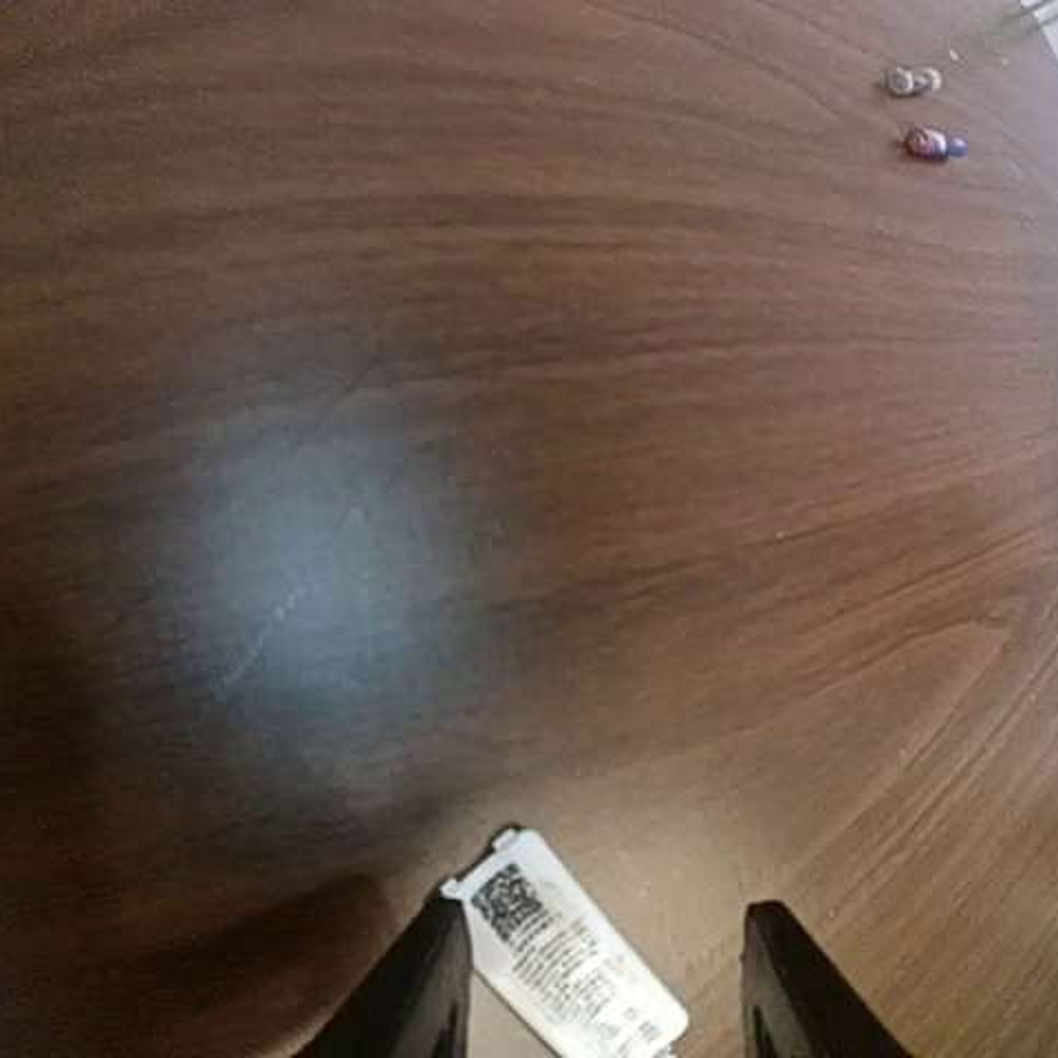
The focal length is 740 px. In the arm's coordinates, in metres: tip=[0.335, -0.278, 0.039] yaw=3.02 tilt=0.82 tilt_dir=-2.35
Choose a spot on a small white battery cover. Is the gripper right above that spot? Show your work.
Small white battery cover: pixel (547, 948)
Going straight down, the gripper lands at: (506, 886)
Gap right in the image ≈ 0.008 m
Gap up in the image ≈ -0.012 m
Image right, in the arm's axes = (cos(yaw), sin(yaw)) = (cos(3.02), sin(3.02)) = (-0.993, 0.121)
Image up, in the arm's axes = (-sin(yaw), cos(yaw)) = (-0.121, -0.993)
Move = gap right × image right + gap up × image up = 0.008 × (-0.993, 0.121) + (-0.012) × (-0.121, -0.993) = (-0.006, 0.013) m
Target = tip + move = (0.335, -0.278) + (-0.006, 0.013) = (0.329, -0.265) m
Length of the move = √((-0.006)² + 0.013²) = 0.014 m
Lined up (within 0.02 m)? 0.014 < 0.02, so yes
